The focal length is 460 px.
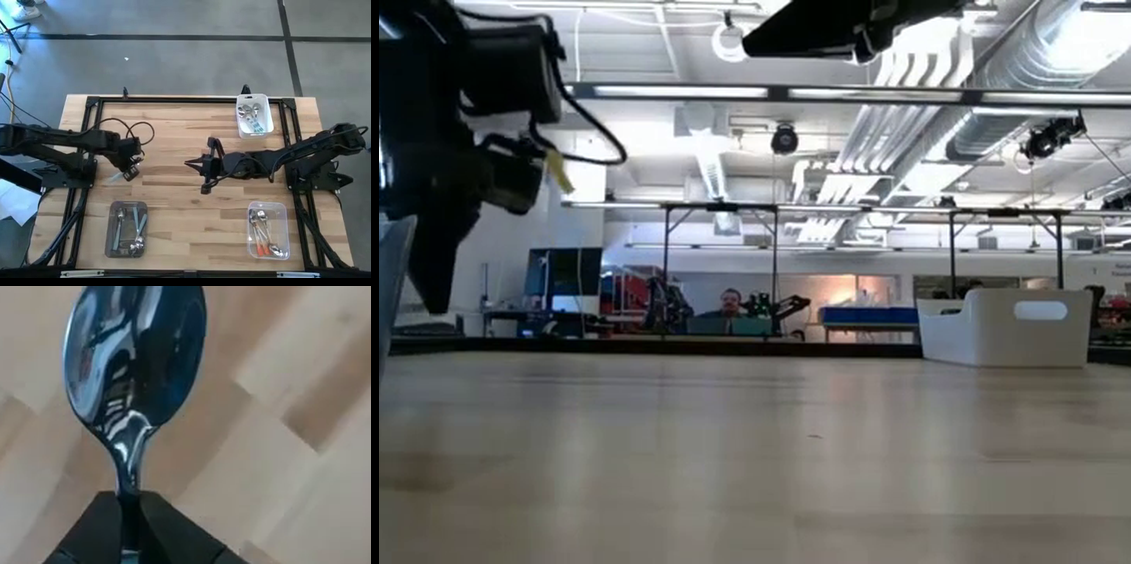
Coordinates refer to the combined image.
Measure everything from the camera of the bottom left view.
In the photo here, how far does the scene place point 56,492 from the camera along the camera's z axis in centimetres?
14.3

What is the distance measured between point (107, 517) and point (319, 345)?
0.105 m

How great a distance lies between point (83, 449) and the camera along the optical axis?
0.470ft

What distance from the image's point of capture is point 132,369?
0.328 feet

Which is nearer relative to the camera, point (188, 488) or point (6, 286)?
point (6, 286)

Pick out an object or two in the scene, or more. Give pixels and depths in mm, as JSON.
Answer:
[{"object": "spoon", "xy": [135, 327], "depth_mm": 99}]

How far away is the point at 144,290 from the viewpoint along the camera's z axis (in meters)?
0.098

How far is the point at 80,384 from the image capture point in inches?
3.92

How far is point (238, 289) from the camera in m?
0.150

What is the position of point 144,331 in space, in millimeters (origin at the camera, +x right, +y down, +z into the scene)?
(-9, -20, 100)

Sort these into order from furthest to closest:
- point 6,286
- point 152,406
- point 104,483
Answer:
point 104,483 → point 6,286 → point 152,406

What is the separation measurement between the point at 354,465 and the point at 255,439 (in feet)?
0.131

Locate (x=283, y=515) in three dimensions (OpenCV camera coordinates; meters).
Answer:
(0.033, 0.032, 0.172)

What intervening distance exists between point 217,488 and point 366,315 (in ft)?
0.247

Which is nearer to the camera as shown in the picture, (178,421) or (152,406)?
(152,406)

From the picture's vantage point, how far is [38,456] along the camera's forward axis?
139 millimetres

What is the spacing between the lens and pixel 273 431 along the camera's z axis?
164 mm
